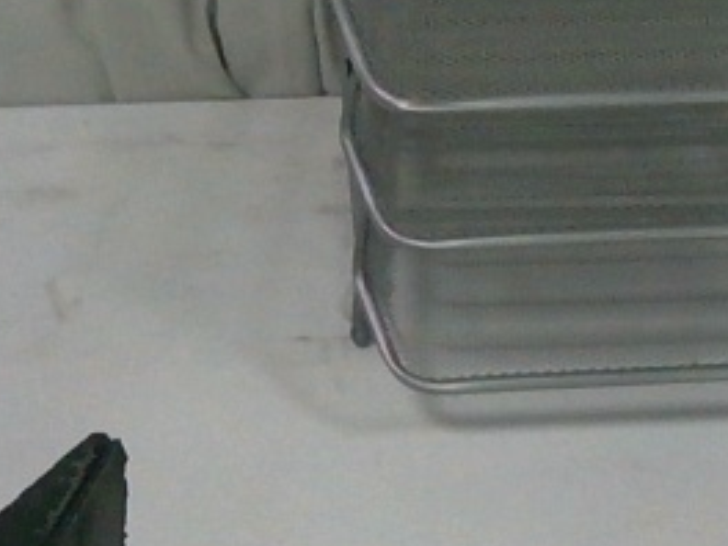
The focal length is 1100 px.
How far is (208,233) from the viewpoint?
63.8 cm

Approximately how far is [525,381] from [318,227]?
207 mm

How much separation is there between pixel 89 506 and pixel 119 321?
0.496 metres

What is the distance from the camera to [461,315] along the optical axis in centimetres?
55.4

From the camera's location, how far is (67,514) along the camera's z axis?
0.295 ft

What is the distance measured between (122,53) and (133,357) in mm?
276

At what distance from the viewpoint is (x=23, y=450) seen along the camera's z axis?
19.92 inches

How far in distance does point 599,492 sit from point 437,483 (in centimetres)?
6.7

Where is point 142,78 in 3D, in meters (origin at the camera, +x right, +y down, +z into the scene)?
(-0.152, -0.135, 0.763)

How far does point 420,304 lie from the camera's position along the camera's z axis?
564 millimetres

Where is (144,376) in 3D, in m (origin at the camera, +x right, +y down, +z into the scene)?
(-0.104, 0.049, 0.541)

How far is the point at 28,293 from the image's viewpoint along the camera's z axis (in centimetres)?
60.6

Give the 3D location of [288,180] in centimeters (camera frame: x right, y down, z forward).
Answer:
(-4.5, -5.7, 67.6)

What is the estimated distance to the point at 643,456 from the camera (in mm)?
467

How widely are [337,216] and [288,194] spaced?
4.1 cm

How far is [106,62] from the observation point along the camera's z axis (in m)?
0.754

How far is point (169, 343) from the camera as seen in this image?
1.836 ft
